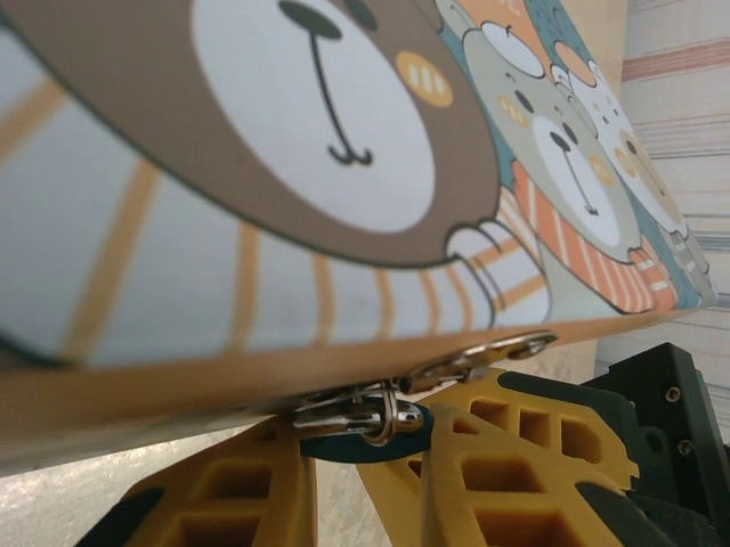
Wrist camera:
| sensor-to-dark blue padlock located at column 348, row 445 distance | 8 cm. |
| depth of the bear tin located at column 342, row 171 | 5 cm. |
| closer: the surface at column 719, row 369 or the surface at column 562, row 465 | The surface at column 562, row 465. |
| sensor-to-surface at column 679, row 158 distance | 56 cm. |
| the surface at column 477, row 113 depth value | 7 cm. |
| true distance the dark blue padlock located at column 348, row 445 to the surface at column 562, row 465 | 4 cm. |
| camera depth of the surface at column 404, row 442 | 8 cm. |
